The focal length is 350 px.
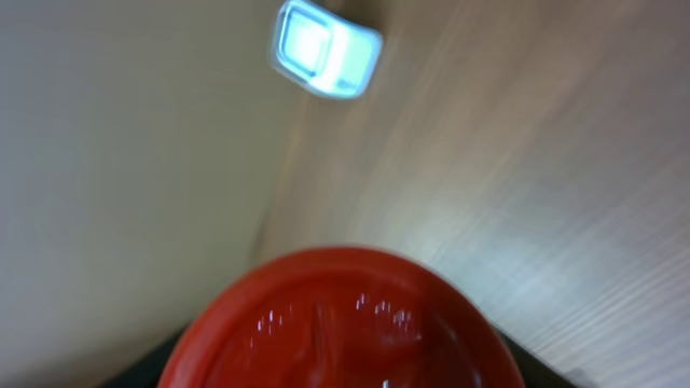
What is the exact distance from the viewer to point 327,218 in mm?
619

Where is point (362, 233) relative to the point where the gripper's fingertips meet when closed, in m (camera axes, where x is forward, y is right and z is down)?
(0.443, 0.032, 0.027)

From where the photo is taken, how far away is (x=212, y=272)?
0.87m

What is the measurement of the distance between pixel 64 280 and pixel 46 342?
222mm

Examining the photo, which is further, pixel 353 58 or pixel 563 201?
pixel 353 58

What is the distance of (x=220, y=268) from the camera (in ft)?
2.88

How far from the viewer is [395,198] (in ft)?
1.54

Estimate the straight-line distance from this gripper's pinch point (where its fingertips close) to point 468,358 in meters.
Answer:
0.04

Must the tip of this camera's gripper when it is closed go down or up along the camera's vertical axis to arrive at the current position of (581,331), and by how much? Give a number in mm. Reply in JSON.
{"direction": "down", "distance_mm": 83}

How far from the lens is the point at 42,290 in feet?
2.14

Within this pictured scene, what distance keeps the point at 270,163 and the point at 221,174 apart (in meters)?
0.10

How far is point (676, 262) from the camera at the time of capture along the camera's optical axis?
0.787 feet

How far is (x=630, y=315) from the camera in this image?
0.868 feet

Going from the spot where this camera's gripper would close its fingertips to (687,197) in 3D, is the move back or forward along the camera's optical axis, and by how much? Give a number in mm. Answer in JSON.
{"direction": "forward", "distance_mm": 137}

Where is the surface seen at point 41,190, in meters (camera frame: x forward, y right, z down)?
(0.518, -0.449, -0.004)

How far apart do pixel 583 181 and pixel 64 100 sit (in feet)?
1.95

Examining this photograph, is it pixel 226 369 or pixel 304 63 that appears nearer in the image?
pixel 226 369

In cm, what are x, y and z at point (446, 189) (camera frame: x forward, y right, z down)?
(39.6, 11.9, -0.4)

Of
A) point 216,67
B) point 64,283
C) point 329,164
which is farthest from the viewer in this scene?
point 64,283

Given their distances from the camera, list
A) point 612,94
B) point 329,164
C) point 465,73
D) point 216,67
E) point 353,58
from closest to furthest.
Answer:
point 612,94, point 465,73, point 353,58, point 216,67, point 329,164

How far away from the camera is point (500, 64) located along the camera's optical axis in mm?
329

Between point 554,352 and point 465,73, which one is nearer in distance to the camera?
point 554,352

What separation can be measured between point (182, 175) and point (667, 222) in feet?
2.11

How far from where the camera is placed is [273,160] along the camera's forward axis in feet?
2.31

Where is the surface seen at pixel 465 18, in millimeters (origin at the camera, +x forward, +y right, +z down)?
(354, 126, -178)

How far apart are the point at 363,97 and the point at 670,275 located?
379 millimetres

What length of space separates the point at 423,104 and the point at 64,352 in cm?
98.1
